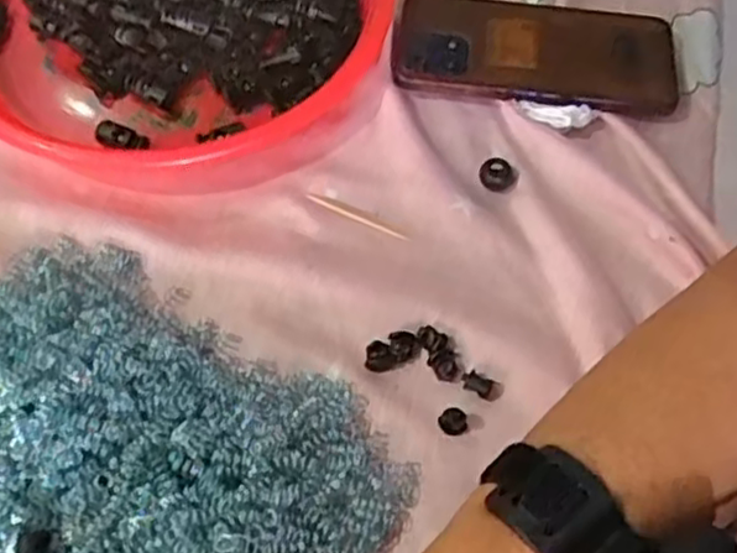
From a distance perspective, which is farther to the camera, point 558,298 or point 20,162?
point 20,162

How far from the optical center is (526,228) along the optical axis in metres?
0.41

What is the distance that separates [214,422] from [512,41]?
276 millimetres

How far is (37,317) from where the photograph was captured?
37.2cm

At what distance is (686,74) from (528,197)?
0.14m

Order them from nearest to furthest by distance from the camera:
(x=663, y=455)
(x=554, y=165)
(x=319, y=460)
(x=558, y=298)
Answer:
(x=663, y=455)
(x=319, y=460)
(x=558, y=298)
(x=554, y=165)

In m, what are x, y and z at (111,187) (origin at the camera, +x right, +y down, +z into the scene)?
(-0.135, -0.047, 0.428)

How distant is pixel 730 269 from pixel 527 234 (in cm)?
10.7

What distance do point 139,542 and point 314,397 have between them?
3.66 inches

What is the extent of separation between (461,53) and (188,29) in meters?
0.15

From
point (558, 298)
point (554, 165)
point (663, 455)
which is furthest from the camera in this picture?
point (554, 165)

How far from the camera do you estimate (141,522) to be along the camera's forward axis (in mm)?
319

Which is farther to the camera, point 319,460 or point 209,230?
point 209,230

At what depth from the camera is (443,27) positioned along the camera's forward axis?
1.530 feet

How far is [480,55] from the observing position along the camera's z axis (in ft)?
1.49

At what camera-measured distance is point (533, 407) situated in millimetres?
360

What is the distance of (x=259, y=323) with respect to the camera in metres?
0.38

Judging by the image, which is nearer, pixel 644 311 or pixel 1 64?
pixel 644 311

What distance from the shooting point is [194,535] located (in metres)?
0.32

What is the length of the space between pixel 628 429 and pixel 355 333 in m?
0.14

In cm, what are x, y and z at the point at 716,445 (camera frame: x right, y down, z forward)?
(13.5, 6.6, 29.9)

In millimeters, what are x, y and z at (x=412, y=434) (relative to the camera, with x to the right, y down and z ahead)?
(20, 72, 361)

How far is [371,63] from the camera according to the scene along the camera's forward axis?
45.9 centimetres
